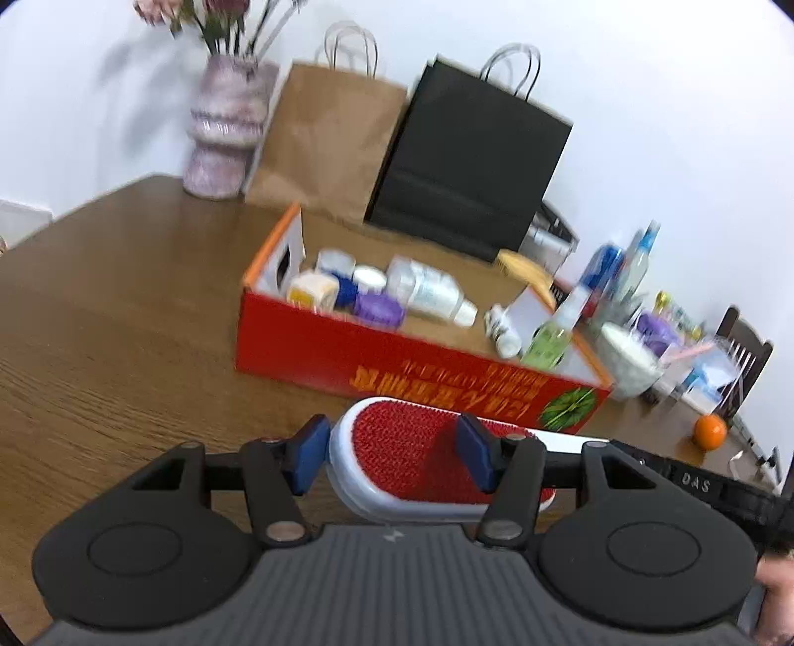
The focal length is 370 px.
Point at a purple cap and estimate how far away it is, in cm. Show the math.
Location: (376, 308)
Edges: (355, 302), (404, 315)
Apparent size = sqrt((404 - 355)^2 + (315 - 302)^2) = 51 px
True size ≈ 5.1 cm
Distance = focal length * true size / apparent size = 370 * 5.1 / 51 = 37.0 cm
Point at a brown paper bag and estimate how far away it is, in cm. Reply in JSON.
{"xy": [335, 120], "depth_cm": 52.7}
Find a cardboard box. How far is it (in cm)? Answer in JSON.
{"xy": [434, 362], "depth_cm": 26.1}
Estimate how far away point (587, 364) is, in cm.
34.9
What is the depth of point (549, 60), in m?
0.520
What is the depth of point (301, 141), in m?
0.543
